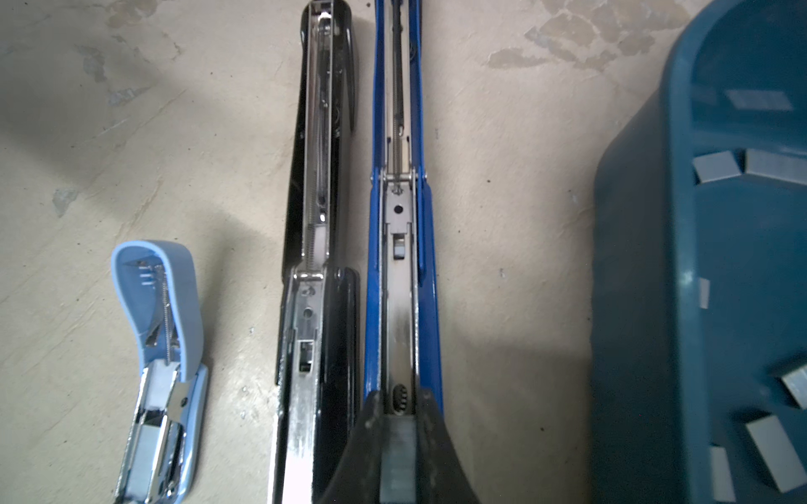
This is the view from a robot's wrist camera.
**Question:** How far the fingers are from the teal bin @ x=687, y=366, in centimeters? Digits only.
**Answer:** 7.8

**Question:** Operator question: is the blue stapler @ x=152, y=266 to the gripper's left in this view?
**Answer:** yes

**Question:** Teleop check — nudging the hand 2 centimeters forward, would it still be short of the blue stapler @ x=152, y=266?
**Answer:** yes

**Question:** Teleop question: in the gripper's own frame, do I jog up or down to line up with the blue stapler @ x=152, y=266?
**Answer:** up

